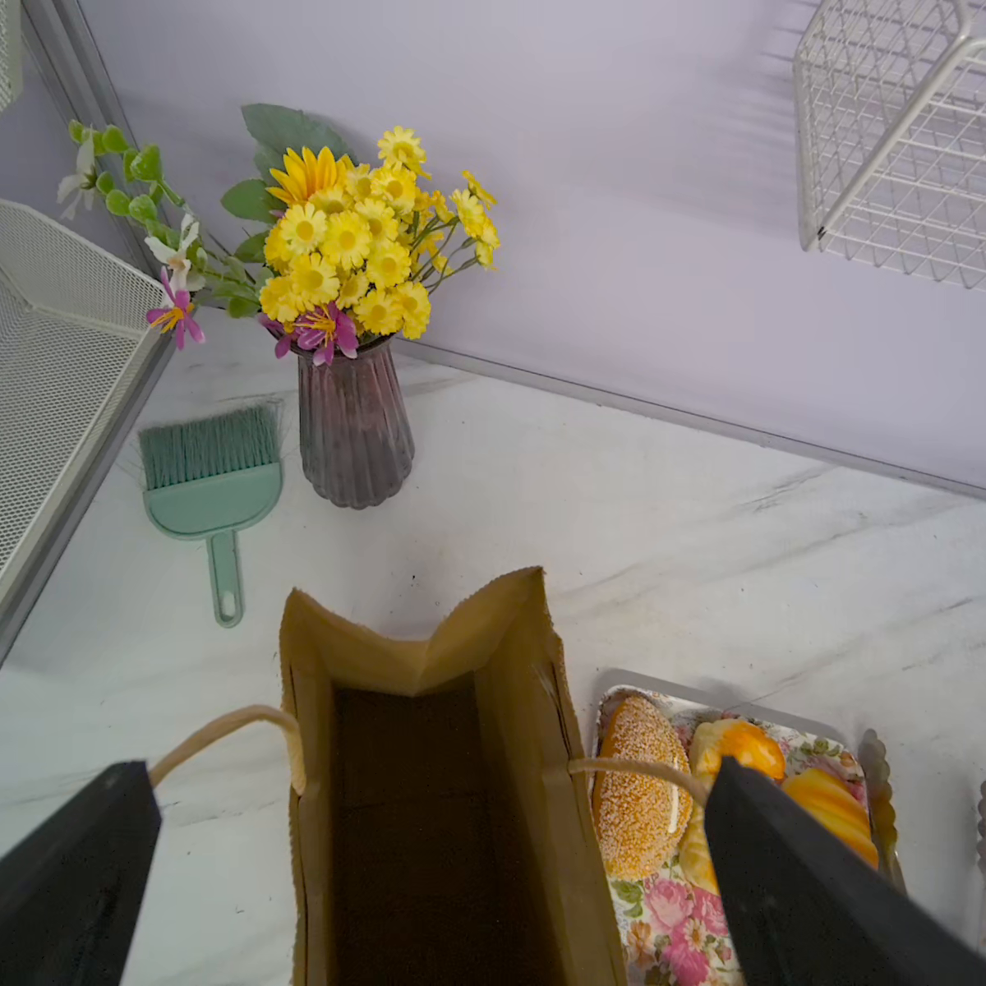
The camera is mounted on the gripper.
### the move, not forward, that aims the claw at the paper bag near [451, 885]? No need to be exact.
left: 1 mm and down: 320 mm

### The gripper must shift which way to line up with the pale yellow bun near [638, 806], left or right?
right

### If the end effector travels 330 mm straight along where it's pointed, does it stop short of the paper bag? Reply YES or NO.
NO

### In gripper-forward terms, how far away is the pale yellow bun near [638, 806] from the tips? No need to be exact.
roughly 193 mm

